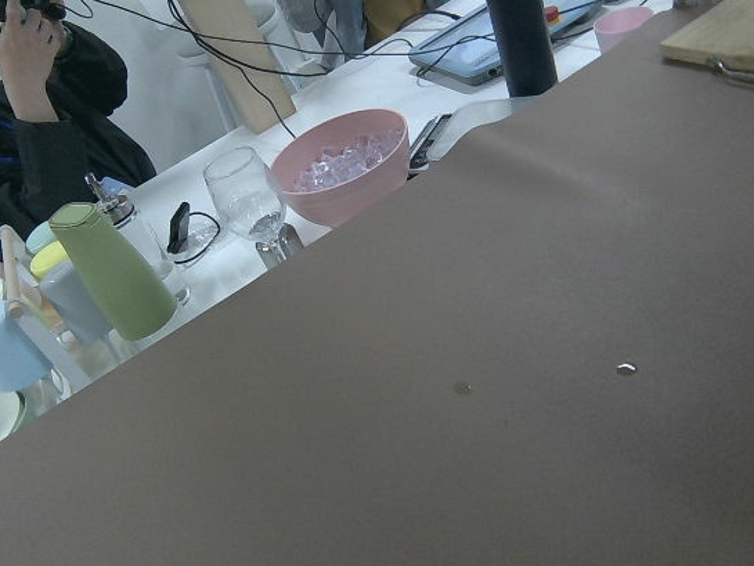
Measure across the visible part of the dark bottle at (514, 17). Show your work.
True size ≈ 6.7 cm
Opposite edges: (492, 22), (543, 12)
Size in the image = √((543 - 492)² + (22 - 12)²) = 52 px
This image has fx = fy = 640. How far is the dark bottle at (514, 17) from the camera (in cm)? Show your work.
Distance from the camera = focal length × true size / size in the image = 640 × 6.7 / 52 = 82.5 cm
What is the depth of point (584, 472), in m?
0.383
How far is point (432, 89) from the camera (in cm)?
110.5
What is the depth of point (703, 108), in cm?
61.1
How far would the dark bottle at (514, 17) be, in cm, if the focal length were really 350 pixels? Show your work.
Distance from the camera = focal length × true size / size in the image = 350 × 6.7 / 52 = 45.1 cm
